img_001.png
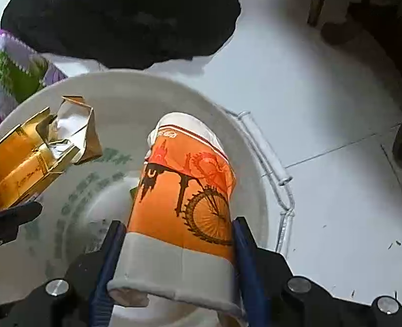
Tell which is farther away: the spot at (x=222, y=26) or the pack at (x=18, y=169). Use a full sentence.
In this photo, of the spot at (x=222, y=26) and the pack at (x=18, y=169), the more distant one is the spot at (x=222, y=26).
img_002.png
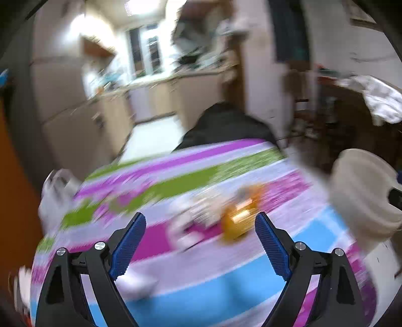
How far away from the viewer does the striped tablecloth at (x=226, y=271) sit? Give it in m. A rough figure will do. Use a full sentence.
From where the picture was taken, the striped tablecloth at (x=226, y=271) is about 0.17 m away.
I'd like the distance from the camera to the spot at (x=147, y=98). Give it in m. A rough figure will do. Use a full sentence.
The spot at (x=147, y=98) sits 2.57 m from the camera.
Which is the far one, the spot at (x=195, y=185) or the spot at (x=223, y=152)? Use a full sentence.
Of the spot at (x=195, y=185) and the spot at (x=223, y=152), the more remote from the camera is the spot at (x=223, y=152).
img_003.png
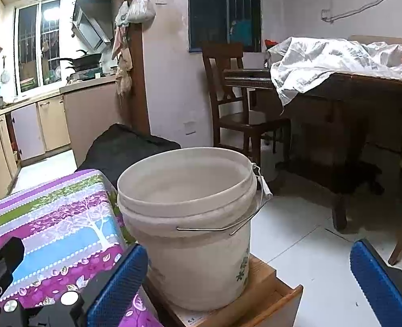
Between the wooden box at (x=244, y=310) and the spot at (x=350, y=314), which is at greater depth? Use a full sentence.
Of the wooden box at (x=244, y=310) and the spot at (x=350, y=314), the one sitting further away is the spot at (x=350, y=314).
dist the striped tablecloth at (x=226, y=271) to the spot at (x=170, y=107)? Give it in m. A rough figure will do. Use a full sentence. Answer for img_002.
The distance of the striped tablecloth at (x=226, y=271) from the spot at (x=170, y=107) is about 3.02 m.
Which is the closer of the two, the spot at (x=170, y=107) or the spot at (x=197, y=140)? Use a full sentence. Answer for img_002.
Out of the spot at (x=170, y=107) and the spot at (x=197, y=140), closest to the camera is the spot at (x=197, y=140).
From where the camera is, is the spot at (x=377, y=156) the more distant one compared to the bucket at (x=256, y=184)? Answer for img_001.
Yes.
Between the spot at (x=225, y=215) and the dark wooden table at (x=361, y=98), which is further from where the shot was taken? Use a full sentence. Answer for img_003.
Measured from the camera, the farther of the dark wooden table at (x=361, y=98) and the spot at (x=225, y=215) is the dark wooden table at (x=361, y=98).
